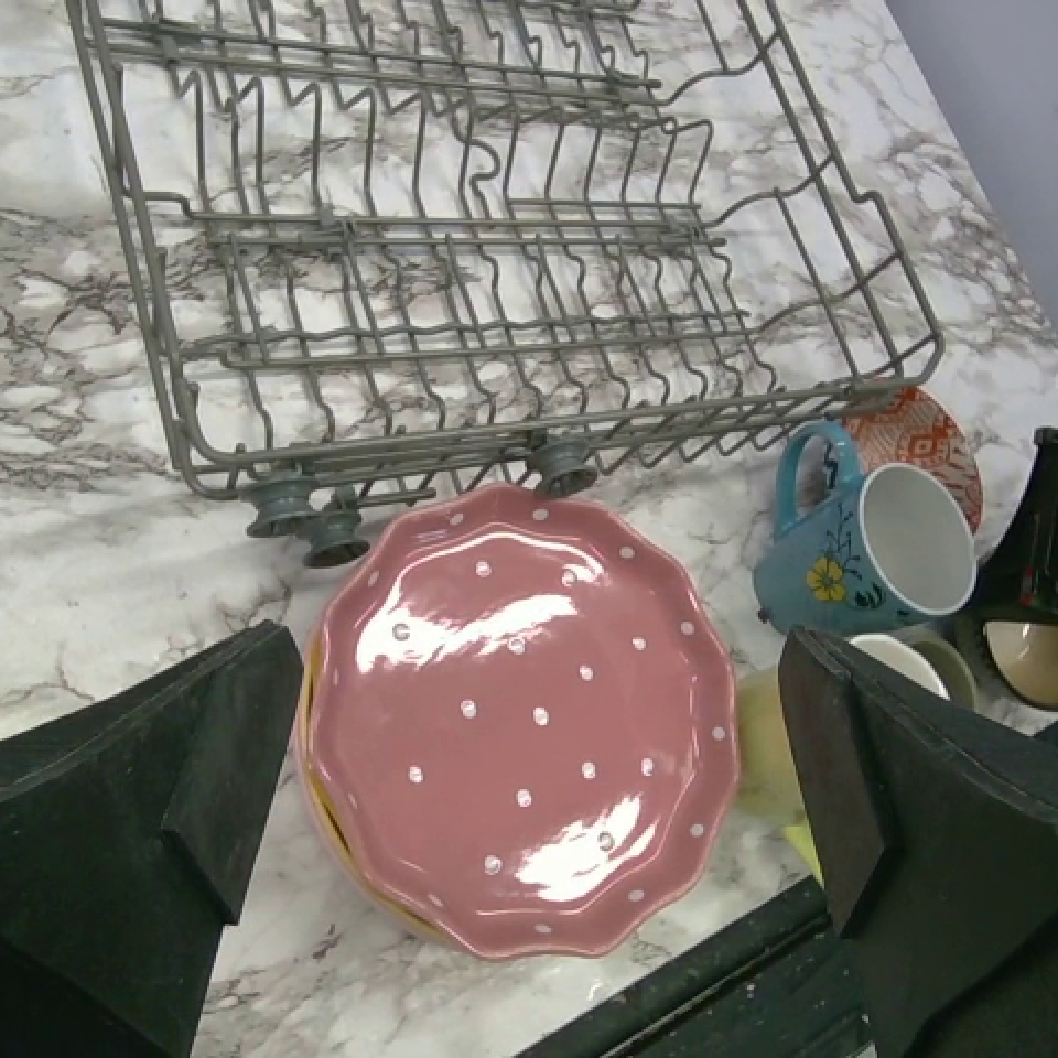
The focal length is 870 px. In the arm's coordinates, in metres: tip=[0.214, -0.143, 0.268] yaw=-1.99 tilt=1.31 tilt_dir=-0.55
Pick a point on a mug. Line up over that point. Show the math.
Mug: at (893, 534)
Spot straight below the gripper: (316, 783)
Gap right in the picture ≈ 0.289 m
Gap up in the picture ≈ 0.145 m
Picture right, in the arm's axes = (cos(yaw), sin(yaw)) = (cos(-1.99), sin(-1.99)) = (-0.407, -0.913)
Picture up, in the arm's axes = (-sin(yaw), cos(yaw)) = (0.913, -0.407)
Move = gap right · picture right + gap up · picture up = 0.289 · (-0.407, -0.913) + 0.145 · (0.913, -0.407) = (0.015, -0.323) m
New position = tip + move = (0.214, -0.143) + (0.015, -0.323) = (0.229, -0.466) m
Length of the move = √(0.015² + (-0.323)²) = 0.323 m
Lined up before moving (within 0.02 m)? 0.323 ≥ 0.02, so no
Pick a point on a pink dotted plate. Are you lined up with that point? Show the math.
Pink dotted plate: at (527, 765)
Spot straight below the gripper: (316, 783)
Gap right in the picture ≈ 0.088 m
Gap up in the picture ≈ 0.013 m
Picture right, in the arm's axes = (cos(yaw), sin(yaw)) = (cos(-1.99), sin(-1.99)) = (-0.407, -0.913)
Picture up, in the arm's axes = (-sin(yaw), cos(yaw)) = (0.913, -0.407)
Move = gap right · picture right + gap up · picture up = 0.088 · (-0.407, -0.913) + 0.013 · (0.913, -0.407) = (-0.024, -0.086) m
New position = tip + move = (0.214, -0.143) + (-0.024, -0.086) = (0.190, -0.229) m
Length of the move = √((-0.024)² + (-0.086)²) = 0.089 m
Lined up (within 0.02 m)? 0.089 ≥ 0.02, so no
